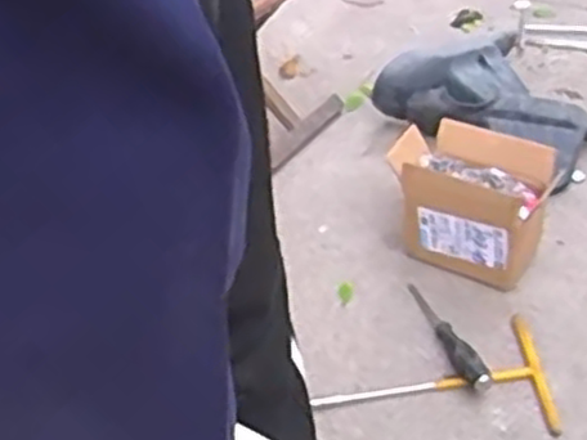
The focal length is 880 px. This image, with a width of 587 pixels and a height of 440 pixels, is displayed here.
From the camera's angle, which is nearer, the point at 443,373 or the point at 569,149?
the point at 443,373

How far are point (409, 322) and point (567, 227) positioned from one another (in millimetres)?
302

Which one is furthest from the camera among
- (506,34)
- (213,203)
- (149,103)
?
(506,34)

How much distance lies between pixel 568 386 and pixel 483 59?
0.64 m

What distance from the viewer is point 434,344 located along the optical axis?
3.597ft

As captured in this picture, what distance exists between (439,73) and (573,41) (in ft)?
1.28

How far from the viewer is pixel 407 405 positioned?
1.03 metres

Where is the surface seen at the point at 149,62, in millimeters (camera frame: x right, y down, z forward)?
(-20, -22, 128)

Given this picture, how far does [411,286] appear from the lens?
116.6cm

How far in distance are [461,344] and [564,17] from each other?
2.845ft

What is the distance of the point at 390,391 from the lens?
104.8cm

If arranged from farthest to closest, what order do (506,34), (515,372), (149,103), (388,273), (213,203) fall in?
(506,34) > (388,273) > (515,372) > (213,203) > (149,103)

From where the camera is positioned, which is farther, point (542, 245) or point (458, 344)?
point (542, 245)

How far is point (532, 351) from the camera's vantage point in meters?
1.07

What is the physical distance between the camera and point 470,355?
1054mm

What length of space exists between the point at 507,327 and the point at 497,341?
2.7 centimetres

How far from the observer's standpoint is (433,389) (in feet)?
3.44

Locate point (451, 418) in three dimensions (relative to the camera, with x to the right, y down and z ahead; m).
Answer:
(0.185, 0.234, 1.025)

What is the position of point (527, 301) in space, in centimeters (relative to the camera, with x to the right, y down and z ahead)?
(30.6, 10.8, 113.4)

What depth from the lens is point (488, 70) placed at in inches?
57.09

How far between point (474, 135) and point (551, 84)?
0.41 m

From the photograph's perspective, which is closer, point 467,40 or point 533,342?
point 533,342

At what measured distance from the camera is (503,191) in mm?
1121
